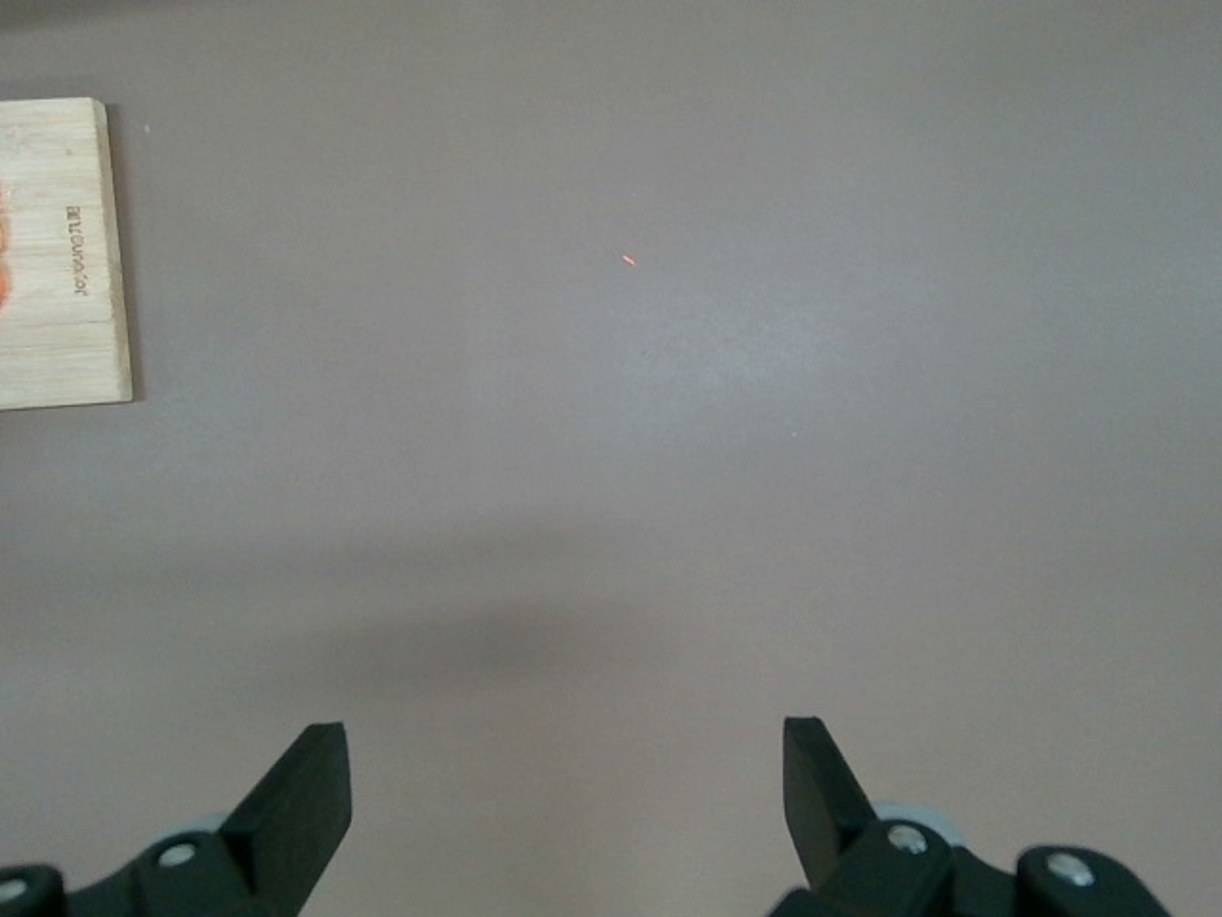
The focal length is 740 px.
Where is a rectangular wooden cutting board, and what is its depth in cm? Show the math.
Location: (62, 276)
Edges: (65, 100), (65, 404)
Size in pixels = 404 − 100 = 304 px
Actual size ≈ 23.9 cm
Depth = focal length × actual size / size in pixels = 740 × 23.9 / 304 = 58.2 cm
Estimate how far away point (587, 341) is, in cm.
60.0
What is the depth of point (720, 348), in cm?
60.1
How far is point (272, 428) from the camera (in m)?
0.605
